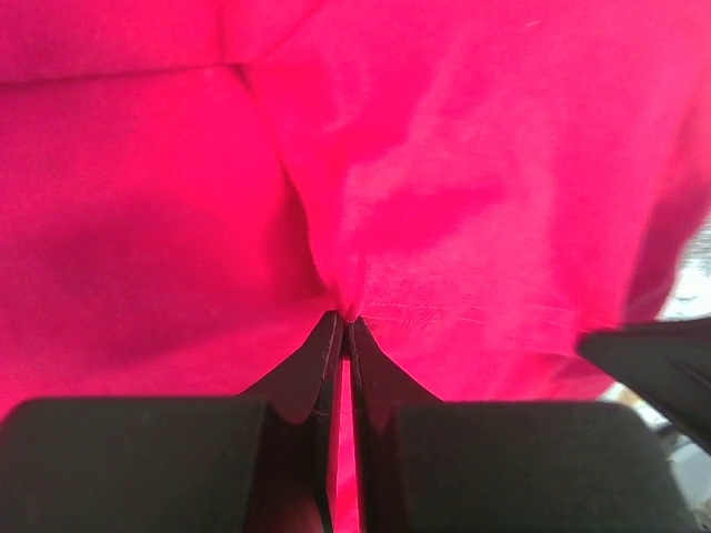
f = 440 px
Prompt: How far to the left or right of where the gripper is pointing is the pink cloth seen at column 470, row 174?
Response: Right 50 mm.

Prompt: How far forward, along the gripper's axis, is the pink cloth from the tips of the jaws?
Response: 59 mm.

